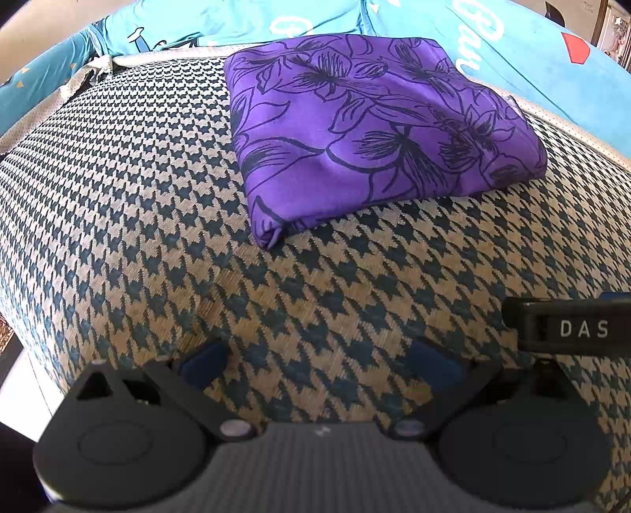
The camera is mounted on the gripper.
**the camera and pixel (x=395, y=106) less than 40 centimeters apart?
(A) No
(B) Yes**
B

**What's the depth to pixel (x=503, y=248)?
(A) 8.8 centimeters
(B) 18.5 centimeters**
B

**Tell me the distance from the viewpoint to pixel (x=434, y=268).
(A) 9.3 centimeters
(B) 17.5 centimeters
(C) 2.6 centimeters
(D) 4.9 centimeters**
B

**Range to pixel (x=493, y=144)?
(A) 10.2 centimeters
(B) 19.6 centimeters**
B

